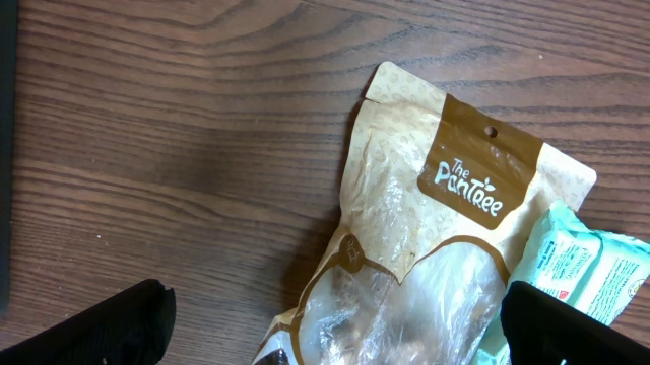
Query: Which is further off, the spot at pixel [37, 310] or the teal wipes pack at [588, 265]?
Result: The more distant is the spot at pixel [37, 310].
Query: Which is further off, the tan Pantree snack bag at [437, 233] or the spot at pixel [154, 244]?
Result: The more distant is the spot at pixel [154, 244].
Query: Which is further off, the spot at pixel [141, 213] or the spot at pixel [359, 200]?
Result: The more distant is the spot at pixel [141, 213].
